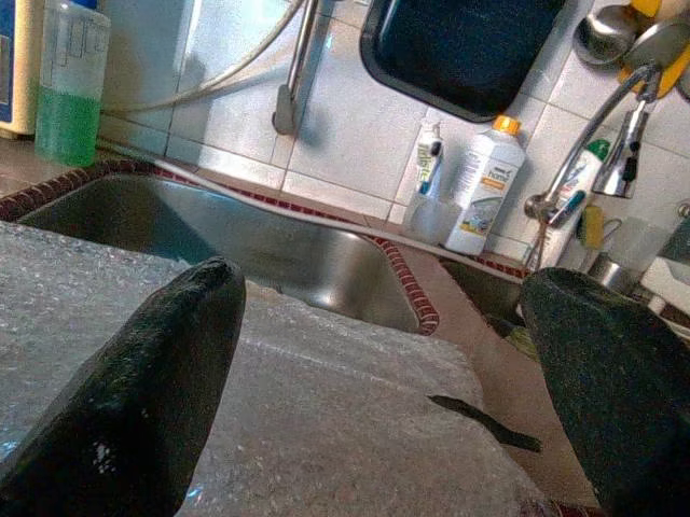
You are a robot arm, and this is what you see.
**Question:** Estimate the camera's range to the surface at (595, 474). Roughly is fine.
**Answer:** 75 millimeters

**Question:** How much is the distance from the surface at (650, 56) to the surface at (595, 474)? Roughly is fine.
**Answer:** 788 millimeters

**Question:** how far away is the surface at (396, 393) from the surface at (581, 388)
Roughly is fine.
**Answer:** 211 millimeters

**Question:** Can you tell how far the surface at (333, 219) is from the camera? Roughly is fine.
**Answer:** 690 millimeters

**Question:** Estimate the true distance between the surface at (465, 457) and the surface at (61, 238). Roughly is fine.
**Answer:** 311 millimeters

